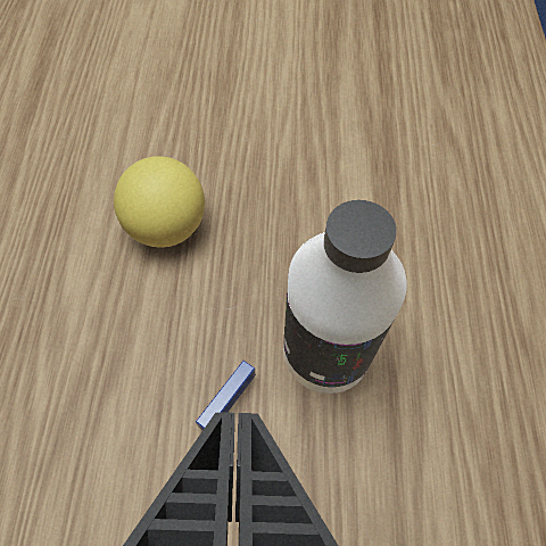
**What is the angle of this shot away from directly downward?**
About 28 degrees.

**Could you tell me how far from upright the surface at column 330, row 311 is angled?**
About 29 degrees.

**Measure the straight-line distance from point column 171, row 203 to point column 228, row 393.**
About 13.2 cm.

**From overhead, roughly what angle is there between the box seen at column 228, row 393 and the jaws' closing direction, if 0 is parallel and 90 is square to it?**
About 54 degrees.

